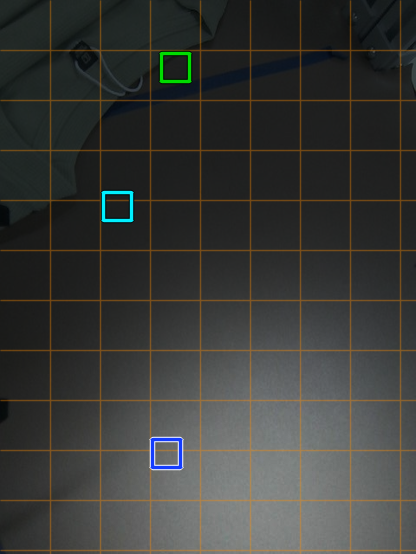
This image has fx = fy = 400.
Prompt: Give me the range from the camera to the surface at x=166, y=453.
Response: ~23.2 centimeters.

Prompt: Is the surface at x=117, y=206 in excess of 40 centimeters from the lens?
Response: No.

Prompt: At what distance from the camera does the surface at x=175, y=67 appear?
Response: ~28.6 centimeters.

